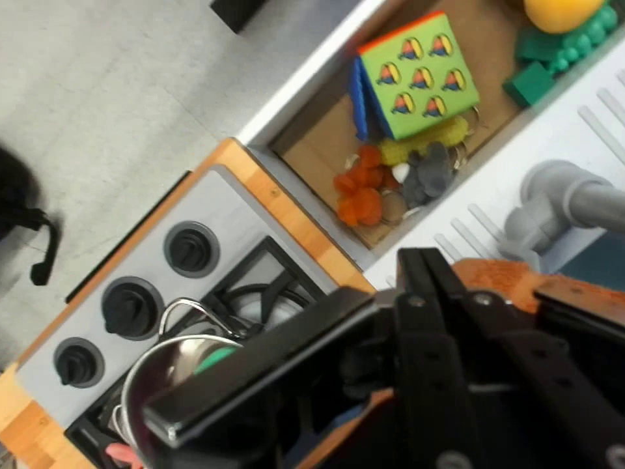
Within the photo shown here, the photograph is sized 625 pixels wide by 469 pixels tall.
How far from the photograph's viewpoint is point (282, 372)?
3.93 inches

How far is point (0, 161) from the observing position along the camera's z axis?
1.09 meters

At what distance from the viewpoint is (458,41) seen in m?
0.43

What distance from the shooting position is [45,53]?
1.04m

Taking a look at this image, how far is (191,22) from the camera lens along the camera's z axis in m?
0.96

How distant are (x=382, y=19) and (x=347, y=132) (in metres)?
0.10

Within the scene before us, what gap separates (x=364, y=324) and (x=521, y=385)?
3.8cm

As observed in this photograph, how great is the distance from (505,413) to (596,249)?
26.8 cm

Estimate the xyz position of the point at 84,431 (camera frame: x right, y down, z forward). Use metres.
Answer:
(-0.215, 0.187, 0.473)

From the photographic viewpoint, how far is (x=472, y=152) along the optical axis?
44.0cm

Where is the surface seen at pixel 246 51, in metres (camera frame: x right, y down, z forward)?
(-0.128, -0.359, 0.947)

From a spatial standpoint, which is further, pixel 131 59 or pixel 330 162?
pixel 131 59

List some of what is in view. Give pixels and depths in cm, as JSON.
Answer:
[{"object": "toy-filled sink", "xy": [318, 98], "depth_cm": 45.1}]

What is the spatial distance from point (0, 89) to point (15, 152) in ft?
0.44

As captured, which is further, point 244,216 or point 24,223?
point 24,223

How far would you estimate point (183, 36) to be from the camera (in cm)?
96.9

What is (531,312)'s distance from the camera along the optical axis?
0.422 feet

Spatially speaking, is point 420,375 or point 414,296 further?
point 414,296
